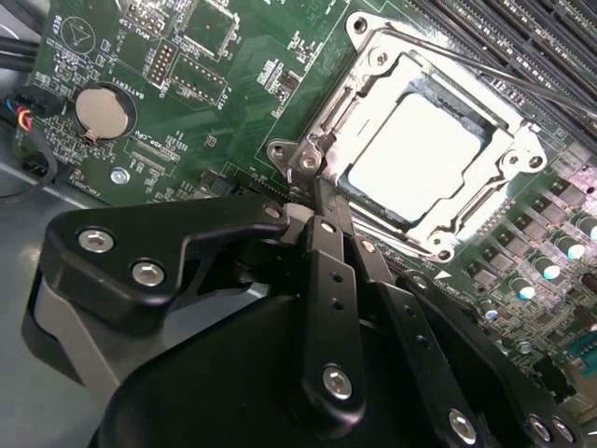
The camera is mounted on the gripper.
### Determine whether the cpu located at (x=409, y=154) is positioned at a distance of less than 120 mm from the camera. Yes or no?
no

### Which of the surface at (x=245, y=18) or the surface at (x=365, y=429) is the shorter distance from the camera?
the surface at (x=365, y=429)

### So how far is the surface at (x=395, y=381) from the cpu located at (x=409, y=154)?
96 mm

### How far apart, point to point, are the green motherboard located at (x=232, y=112) and the surface at (x=365, y=429)?
123 mm

### Distance, the surface at (x=99, y=88) to the surface at (x=245, y=18)?
62 mm

### Is the green motherboard located at (x=232, y=112) less than 90 mm from the camera? Yes or no?
no

### Estimate the real-world distance between the surface at (x=375, y=250) and the surface at (x=429, y=330).
42 mm

### Which is at less depth: the surface at (x=342, y=268) or the surface at (x=99, y=88)?
the surface at (x=342, y=268)

